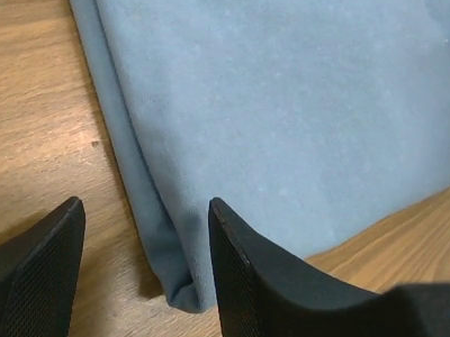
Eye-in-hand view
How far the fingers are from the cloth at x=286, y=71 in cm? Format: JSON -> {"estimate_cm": 10}
